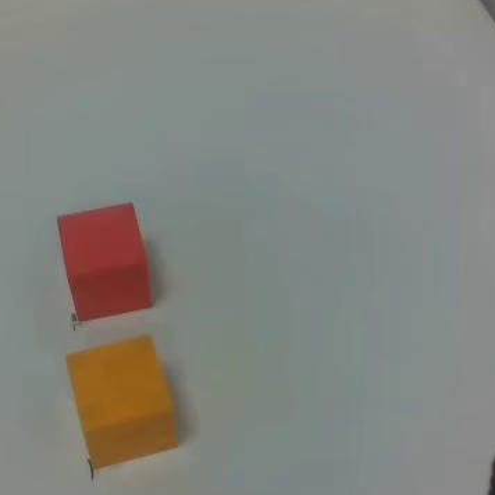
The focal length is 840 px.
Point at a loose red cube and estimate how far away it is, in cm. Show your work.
Location: (104, 257)
Endpoints: (95, 208), (116, 313)
Size in pixels = sqrt((116 - 95)^2 + (313 - 208)^2) = 107 px
Real size: about 5.7 cm
Distance = focal length * real size / size in pixels = 840 * 5.7 / 107 = 44.7 cm
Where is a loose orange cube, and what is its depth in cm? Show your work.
Location: (120, 399)
Endpoints: (110, 344), (138, 457)
Size in pixels = sqrt((138 - 110)^2 + (457 - 344)^2) = 116 px
Real size: about 5.5 cm
Distance = focal length * real size / size in pixels = 840 * 5.5 / 116 = 39.8 cm
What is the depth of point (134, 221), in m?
0.432
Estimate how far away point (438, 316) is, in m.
0.444
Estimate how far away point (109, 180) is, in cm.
52.2
